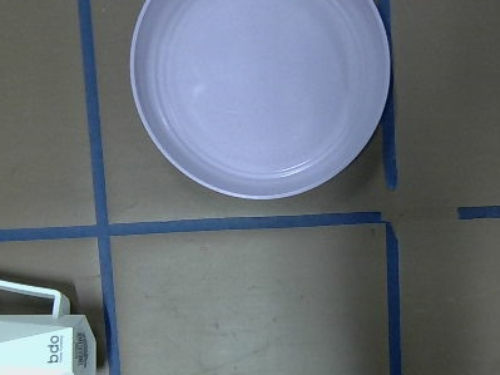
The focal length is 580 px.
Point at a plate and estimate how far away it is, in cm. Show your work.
Pixel: (258, 55)
Endpoints: (130, 71), (389, 71)
Size in pixels = 389 − 130 = 259 px
Real size ≈ 20.0 cm
Distance from the camera = focal length × real size / size in pixels = 580 × 20.0 / 259 = 44.8 cm
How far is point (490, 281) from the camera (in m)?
0.49
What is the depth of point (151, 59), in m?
0.45
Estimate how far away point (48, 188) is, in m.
0.48
